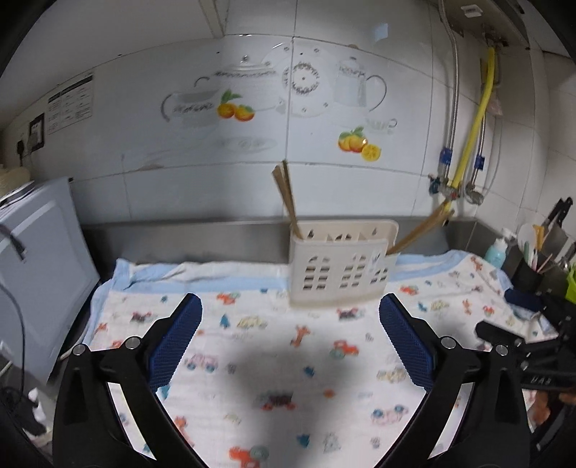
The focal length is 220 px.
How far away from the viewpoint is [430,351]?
0.061 m

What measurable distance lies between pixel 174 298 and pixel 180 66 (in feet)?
1.399

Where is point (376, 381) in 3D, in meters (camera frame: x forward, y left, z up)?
(0.249, -0.123, -0.212)

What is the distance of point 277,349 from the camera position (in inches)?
11.81

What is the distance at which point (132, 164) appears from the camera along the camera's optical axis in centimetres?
33.8

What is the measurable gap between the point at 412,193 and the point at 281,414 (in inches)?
20.58

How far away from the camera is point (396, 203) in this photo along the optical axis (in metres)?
0.485

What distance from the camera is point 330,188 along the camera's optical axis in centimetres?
43.9

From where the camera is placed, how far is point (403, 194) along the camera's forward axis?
1.561ft

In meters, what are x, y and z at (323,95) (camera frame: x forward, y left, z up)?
(0.347, -0.061, 0.251)

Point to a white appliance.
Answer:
(32, 274)

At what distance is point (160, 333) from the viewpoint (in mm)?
72

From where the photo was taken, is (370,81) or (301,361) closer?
(301,361)

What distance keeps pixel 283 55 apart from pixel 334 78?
0.103 metres

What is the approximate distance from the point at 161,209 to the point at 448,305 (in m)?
0.638

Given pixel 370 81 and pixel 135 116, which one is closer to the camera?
pixel 135 116

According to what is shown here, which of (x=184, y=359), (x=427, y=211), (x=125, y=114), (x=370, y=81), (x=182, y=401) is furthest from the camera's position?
(x=427, y=211)

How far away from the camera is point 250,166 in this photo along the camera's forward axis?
391mm
